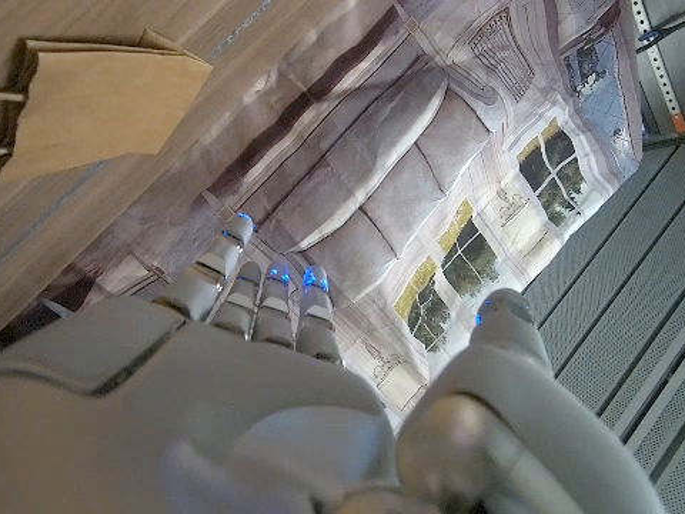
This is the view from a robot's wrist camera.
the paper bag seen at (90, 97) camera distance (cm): 20.8
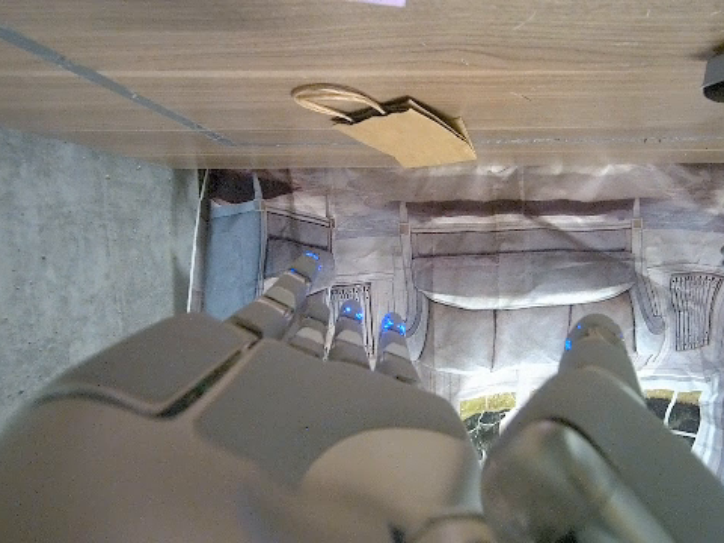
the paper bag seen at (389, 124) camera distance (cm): 36.8
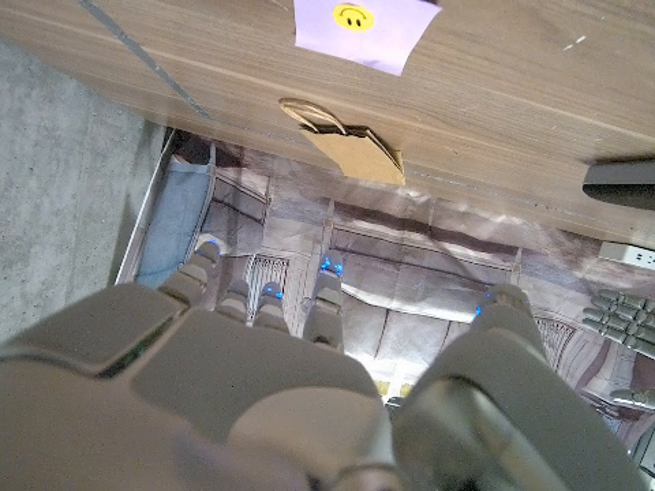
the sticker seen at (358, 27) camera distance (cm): 18.7
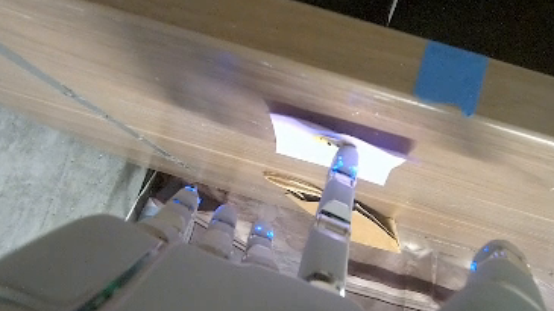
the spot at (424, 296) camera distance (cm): 76.4
